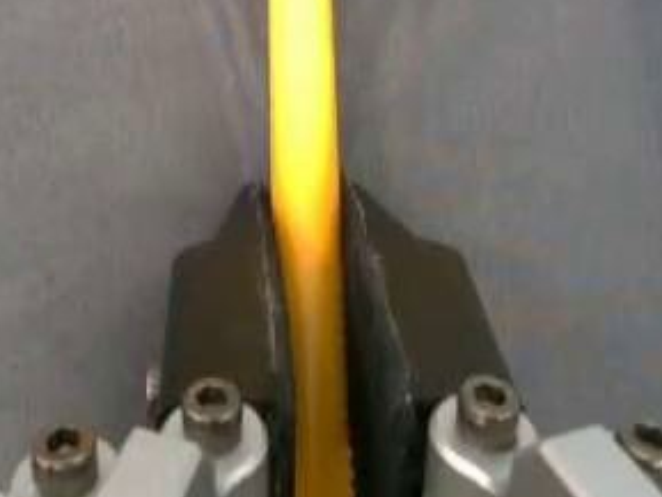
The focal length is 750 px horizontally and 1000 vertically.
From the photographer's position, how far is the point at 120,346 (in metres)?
0.143

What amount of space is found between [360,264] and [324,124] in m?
0.026

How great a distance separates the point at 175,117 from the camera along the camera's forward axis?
15.2 centimetres

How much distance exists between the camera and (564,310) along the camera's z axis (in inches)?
6.58

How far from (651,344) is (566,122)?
4.0 centimetres

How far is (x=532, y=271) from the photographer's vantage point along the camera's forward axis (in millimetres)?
167

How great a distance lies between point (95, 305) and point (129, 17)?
4.6 centimetres

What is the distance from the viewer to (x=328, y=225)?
13.3 centimetres

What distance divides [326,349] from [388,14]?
0.066 meters

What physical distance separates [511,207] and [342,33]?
4.6 centimetres

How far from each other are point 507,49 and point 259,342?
0.316 ft

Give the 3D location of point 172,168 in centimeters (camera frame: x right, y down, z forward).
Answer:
(-3.3, -1.2, 15.1)

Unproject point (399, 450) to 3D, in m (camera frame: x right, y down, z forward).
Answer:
(0.008, 0.019, 0.098)

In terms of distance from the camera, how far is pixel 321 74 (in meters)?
0.140

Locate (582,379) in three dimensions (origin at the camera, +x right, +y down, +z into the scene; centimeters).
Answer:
(5.3, 2.1, 16.6)

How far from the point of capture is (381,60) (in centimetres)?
16.5

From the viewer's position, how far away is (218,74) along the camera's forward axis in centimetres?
15.5

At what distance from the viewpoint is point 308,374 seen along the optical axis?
0.409ft
